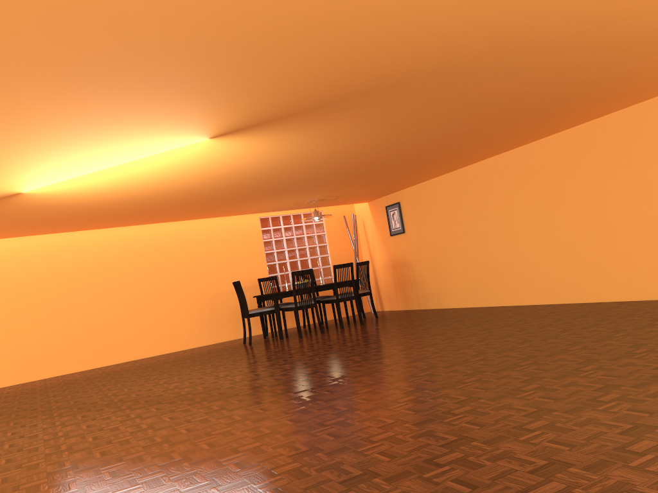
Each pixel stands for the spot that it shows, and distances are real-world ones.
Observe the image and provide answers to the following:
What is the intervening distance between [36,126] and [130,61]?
37.2 inches

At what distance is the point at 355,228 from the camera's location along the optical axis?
9.02 meters

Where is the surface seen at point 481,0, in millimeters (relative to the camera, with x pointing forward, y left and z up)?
(2397, -642, 1036)

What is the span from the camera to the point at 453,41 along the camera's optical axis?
2.80 meters

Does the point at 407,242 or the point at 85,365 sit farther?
the point at 407,242

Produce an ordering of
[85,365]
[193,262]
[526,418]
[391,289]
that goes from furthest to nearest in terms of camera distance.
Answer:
1. [391,289]
2. [193,262]
3. [85,365]
4. [526,418]

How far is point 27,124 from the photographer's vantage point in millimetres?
2990

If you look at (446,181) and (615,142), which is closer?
(615,142)

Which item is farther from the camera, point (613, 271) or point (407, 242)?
point (407, 242)

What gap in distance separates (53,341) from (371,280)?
15.2ft

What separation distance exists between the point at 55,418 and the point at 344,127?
2.91 metres

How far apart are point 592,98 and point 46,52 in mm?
3906

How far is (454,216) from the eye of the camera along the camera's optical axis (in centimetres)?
719

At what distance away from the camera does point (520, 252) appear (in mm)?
6308

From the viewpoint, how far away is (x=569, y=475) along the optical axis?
1628mm

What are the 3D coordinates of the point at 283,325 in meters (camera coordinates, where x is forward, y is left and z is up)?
(8.48, 0.68, -1.18)

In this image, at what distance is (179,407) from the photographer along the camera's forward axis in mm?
3652

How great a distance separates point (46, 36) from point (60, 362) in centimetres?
590

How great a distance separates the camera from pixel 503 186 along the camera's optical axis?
641cm

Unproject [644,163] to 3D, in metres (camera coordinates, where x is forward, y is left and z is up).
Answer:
(4.95, -2.74, 0.72)

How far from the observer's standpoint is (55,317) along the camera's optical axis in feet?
23.3

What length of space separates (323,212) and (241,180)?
3.68m

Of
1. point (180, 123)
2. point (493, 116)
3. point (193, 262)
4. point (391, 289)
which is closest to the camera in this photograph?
point (180, 123)
